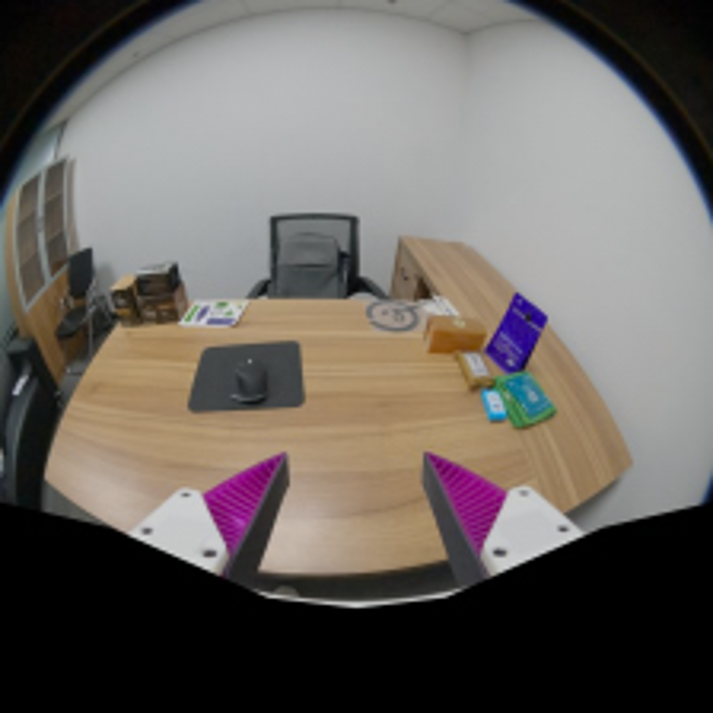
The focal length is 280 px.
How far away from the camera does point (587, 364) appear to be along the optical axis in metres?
0.74

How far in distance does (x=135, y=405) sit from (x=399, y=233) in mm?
1825

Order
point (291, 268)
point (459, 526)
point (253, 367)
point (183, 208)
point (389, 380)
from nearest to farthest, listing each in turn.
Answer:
point (459, 526), point (253, 367), point (389, 380), point (291, 268), point (183, 208)

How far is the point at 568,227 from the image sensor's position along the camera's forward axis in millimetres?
744

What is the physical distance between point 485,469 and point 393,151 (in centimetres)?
178.6

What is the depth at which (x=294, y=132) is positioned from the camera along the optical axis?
1256 mm

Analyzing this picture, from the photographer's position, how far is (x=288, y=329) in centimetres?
73.6

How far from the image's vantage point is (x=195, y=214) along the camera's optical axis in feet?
4.93

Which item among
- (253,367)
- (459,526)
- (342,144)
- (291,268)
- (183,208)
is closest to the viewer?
(459,526)

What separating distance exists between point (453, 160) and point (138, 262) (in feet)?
8.11

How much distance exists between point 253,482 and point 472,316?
90.1cm

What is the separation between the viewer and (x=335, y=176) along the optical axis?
149.9 cm

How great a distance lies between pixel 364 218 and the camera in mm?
1708

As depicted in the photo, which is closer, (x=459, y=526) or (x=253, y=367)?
(x=459, y=526)

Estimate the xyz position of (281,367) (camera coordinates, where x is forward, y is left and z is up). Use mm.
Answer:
(623, 172, -28)

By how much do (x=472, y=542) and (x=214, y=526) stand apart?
90mm

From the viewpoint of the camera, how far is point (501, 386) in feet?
2.00

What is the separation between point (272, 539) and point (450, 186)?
205.2cm

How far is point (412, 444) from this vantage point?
1.657 feet

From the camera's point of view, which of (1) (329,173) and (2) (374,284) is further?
(1) (329,173)

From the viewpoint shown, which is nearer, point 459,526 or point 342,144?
point 459,526

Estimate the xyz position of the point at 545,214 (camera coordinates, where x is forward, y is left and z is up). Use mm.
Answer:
(857, -801, 596)

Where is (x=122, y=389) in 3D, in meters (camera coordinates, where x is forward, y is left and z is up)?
(0.497, 0.581, -0.086)
